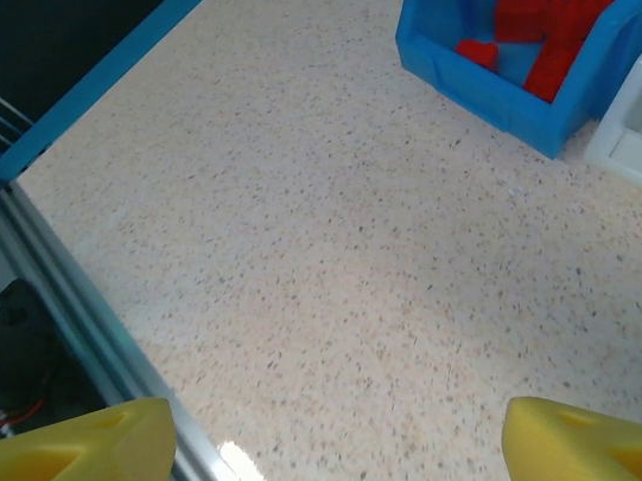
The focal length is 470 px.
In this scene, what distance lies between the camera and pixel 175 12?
59.4cm

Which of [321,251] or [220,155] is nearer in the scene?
[321,251]

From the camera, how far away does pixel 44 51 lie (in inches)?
21.98

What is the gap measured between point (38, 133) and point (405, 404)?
551 millimetres

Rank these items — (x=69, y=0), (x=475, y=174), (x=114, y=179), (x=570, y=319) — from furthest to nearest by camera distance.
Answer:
(x=69, y=0), (x=114, y=179), (x=475, y=174), (x=570, y=319)

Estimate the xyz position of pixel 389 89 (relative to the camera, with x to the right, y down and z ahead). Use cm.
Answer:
(6.2, -13.6, 41.8)

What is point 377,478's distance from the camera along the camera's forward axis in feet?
0.939

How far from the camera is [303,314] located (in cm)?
35.1

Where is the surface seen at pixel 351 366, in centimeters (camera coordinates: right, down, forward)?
(2.1, 8.8, 32.2)

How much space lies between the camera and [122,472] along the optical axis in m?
0.073

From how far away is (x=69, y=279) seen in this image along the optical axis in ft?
1.464

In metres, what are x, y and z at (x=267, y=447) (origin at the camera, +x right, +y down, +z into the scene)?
(-0.037, 0.142, 0.316)

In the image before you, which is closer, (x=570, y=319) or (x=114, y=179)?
(x=570, y=319)

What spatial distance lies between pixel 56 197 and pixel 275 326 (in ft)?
1.021

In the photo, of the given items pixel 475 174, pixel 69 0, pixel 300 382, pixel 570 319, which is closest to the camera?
pixel 570 319

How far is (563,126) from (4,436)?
0.490m

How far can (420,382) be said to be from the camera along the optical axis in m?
0.302

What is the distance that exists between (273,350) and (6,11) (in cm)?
48.5

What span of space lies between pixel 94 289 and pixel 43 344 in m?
0.062

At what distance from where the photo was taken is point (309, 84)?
453 mm

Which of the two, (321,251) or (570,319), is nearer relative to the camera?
(570,319)

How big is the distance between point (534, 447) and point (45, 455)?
80 mm

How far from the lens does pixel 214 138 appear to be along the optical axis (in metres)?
0.463
